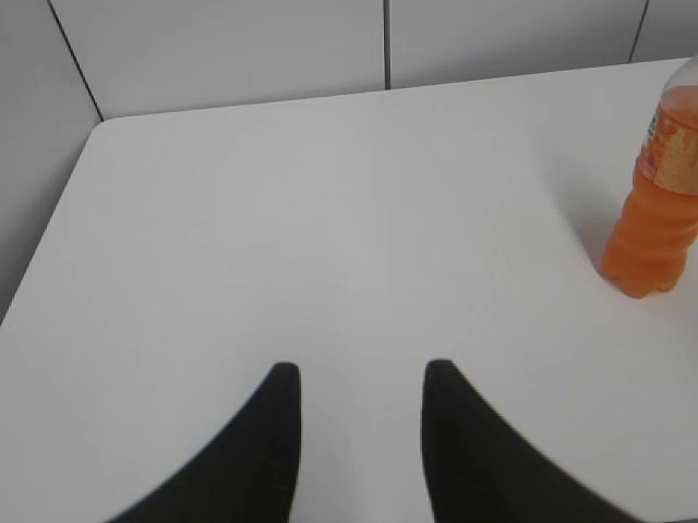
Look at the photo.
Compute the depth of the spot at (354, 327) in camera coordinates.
441 millimeters.
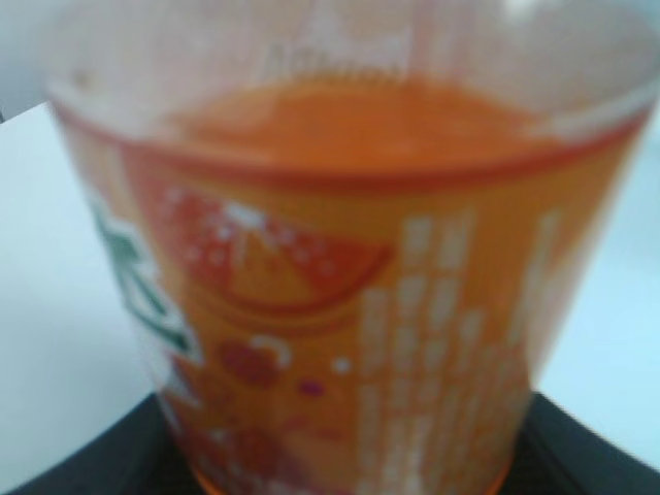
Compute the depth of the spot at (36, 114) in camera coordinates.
378 millimeters.
